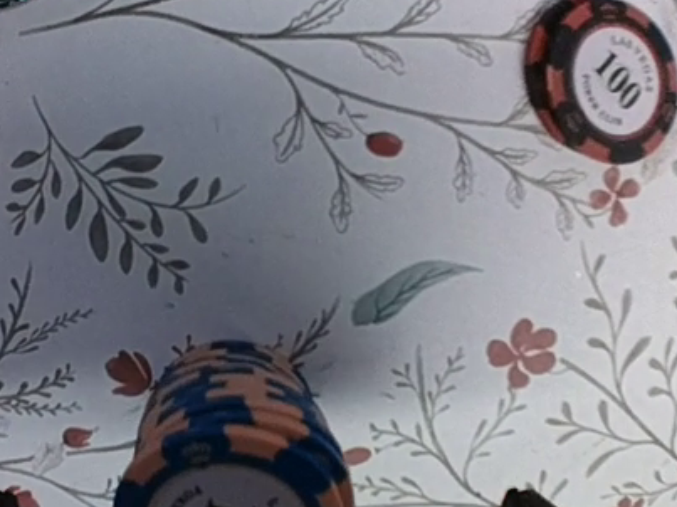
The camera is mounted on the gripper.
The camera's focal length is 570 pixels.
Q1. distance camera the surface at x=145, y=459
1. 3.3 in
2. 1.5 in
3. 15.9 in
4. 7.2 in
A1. 1.

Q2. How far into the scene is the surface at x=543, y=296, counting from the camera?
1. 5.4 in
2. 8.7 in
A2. 1.

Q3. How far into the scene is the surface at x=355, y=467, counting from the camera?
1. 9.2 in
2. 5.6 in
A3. 2.

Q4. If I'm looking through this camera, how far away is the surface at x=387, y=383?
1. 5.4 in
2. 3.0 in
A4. 1.

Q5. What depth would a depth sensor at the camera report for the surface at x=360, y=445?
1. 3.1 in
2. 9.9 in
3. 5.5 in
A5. 3.

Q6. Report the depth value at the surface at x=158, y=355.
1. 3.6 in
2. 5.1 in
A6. 2.

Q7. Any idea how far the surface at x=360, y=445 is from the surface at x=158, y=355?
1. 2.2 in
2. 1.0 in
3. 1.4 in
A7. 1.

